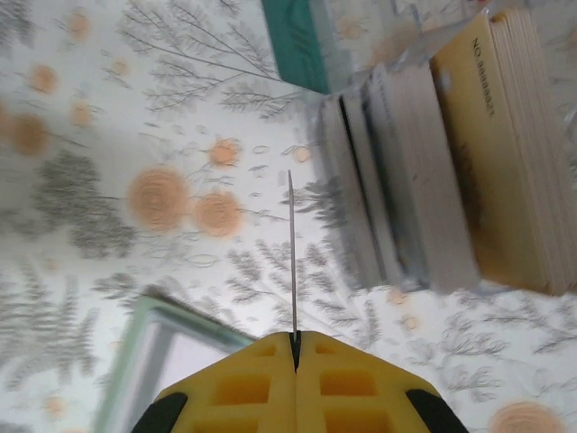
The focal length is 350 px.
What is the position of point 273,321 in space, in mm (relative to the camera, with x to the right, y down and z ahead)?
(-11, 66, 220)

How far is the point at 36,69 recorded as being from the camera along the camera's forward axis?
237 millimetres

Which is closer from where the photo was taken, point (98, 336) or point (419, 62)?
point (419, 62)

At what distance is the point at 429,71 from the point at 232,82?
0.422 feet

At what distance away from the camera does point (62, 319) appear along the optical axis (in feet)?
0.798

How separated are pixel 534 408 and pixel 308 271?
14.9 cm

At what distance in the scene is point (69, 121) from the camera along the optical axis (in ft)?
0.770

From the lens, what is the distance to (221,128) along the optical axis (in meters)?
0.219

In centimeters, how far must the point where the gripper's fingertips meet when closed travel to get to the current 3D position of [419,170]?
7.8

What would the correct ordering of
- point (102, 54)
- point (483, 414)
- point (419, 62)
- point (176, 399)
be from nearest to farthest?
point (176, 399)
point (419, 62)
point (483, 414)
point (102, 54)

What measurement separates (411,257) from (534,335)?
0.116 meters

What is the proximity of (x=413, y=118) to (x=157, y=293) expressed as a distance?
189 millimetres

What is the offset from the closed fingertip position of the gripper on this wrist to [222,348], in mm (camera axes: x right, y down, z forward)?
(-43, 45, 121)

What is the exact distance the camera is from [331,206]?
0.210 metres

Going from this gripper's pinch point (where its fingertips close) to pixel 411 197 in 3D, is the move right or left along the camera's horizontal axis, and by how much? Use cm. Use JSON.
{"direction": "right", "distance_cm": 4.3}

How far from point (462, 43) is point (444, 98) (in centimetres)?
2.0

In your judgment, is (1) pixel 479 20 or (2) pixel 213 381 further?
(1) pixel 479 20

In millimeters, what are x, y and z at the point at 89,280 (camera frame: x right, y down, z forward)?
(-138, 44, 238)

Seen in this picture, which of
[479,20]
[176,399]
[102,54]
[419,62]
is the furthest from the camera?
[102,54]

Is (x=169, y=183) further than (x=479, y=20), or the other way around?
(x=169, y=183)

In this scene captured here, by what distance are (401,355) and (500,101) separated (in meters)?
0.157

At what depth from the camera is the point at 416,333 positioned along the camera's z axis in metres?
0.206

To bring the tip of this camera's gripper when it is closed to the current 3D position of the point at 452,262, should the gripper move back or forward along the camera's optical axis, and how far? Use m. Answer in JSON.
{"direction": "forward", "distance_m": 0.035}

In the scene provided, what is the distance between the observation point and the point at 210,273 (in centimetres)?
22.5

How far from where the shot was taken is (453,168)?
13.4cm

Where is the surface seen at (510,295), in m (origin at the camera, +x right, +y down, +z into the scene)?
(0.124, 0.045, 0.197)

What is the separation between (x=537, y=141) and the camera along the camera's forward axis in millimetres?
103
